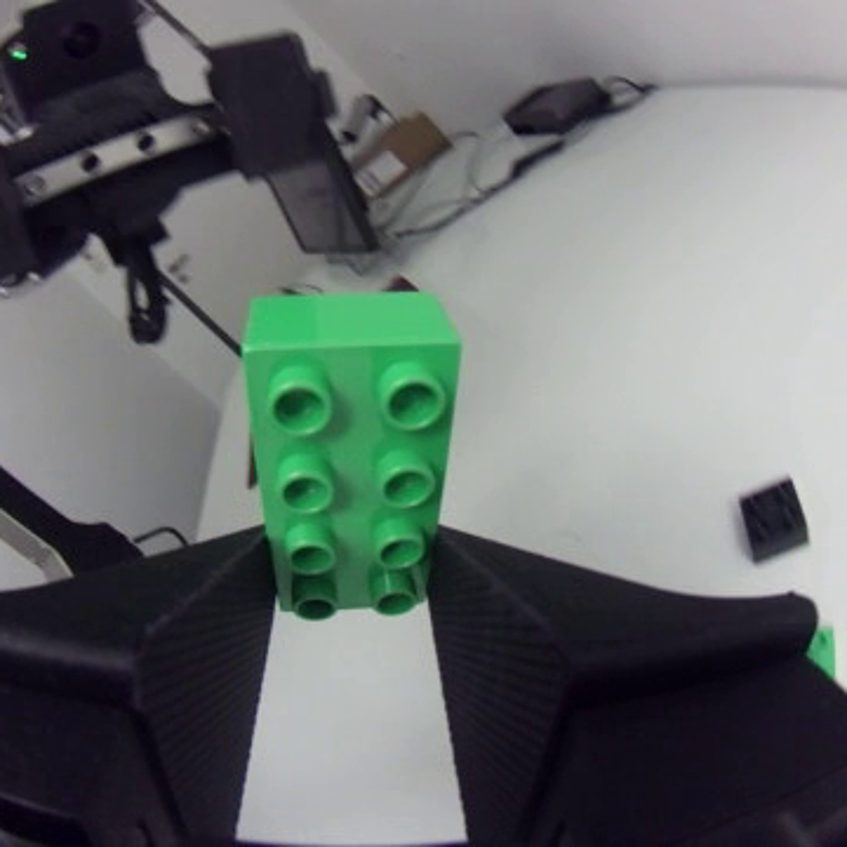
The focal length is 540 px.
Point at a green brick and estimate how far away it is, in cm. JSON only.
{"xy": [351, 354], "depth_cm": 7.4}
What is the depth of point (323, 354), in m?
0.074
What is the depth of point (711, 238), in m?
0.376
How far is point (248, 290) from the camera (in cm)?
281.6
